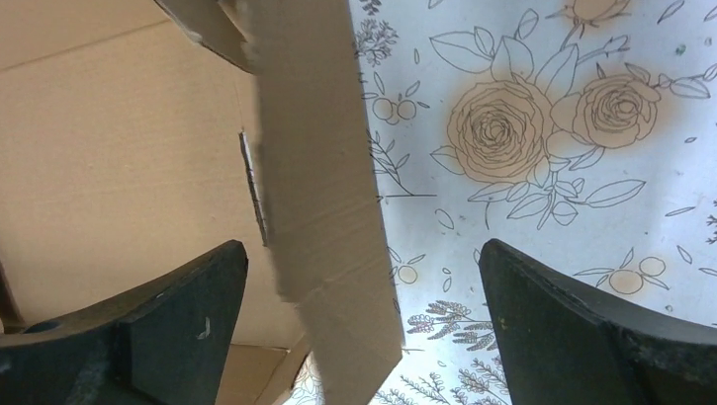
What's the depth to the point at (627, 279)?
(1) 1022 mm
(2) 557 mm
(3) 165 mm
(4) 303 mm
3
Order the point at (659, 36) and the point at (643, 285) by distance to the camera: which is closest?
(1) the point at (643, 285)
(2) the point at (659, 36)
2
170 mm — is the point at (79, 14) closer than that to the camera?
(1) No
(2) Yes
1
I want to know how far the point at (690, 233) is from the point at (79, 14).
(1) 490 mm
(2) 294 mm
2
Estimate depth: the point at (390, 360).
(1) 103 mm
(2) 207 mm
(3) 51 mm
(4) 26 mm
2
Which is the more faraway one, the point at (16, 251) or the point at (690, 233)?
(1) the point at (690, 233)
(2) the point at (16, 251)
2
